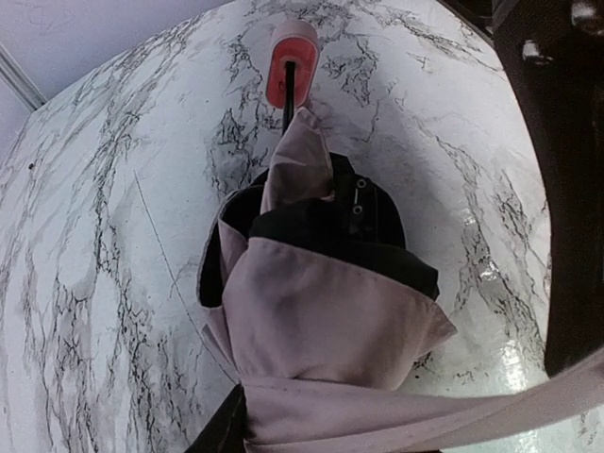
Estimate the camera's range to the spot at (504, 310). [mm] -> About 112 millimeters.
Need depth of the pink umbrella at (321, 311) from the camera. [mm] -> About 66 millimeters.
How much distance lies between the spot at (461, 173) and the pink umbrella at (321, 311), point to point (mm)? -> About 121 millimeters.
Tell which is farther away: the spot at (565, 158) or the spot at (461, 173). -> The spot at (461, 173).
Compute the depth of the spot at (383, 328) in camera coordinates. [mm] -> About 67 millimeters.
